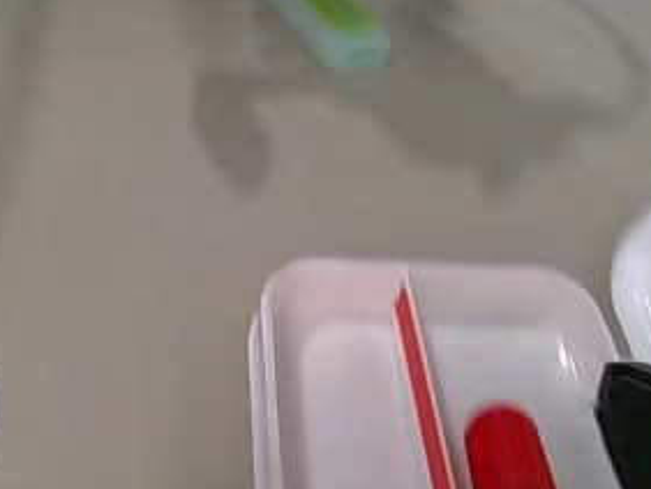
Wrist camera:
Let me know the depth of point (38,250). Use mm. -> 258
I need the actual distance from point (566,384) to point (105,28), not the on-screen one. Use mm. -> 210
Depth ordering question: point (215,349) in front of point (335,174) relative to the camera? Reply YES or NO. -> YES.
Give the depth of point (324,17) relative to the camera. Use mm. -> 341
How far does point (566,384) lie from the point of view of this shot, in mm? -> 244
